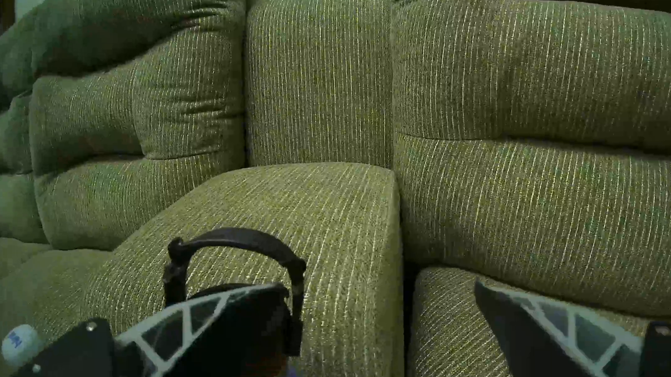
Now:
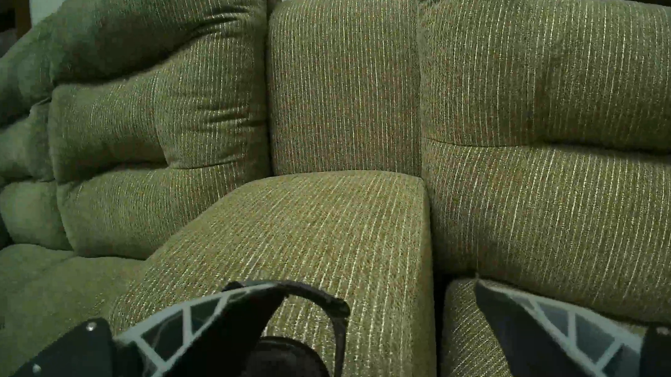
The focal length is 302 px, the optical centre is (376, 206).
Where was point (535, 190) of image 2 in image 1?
[497, 180]
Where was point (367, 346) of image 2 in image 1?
[333, 312]
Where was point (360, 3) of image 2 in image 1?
[336, 2]
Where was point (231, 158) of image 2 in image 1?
[207, 149]
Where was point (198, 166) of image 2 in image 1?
[174, 157]
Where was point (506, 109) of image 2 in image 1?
[471, 105]
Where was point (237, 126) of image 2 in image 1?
[214, 118]
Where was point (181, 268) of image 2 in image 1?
[157, 248]
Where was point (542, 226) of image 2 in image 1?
[504, 214]
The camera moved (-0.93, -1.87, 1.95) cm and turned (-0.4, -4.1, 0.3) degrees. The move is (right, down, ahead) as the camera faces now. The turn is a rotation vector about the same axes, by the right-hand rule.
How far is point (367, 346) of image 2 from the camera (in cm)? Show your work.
In image 1: (333, 312)
Lens distortion: small
Corrected for the turn = (333, 312) rotated by (0.4, 4.1, -0.3) degrees = (355, 309)
Parallax in y = 309 - 346 = -37 px
Pixels from centre = 309 - 206 = 103 px
Depth = (focal length × move down - pixels from centre × move ahead) / parallax = (302 × (-1.87) - 103 × 1.95) / (-37) = (-564.74 - 200.85) / (-37) = -765.59 / (-37) = 20.7 cm
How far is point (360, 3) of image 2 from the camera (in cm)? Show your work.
In image 1: (336, 2)
Lens distortion: too large to triangulate
Estimated depth ≈ 51.7 cm
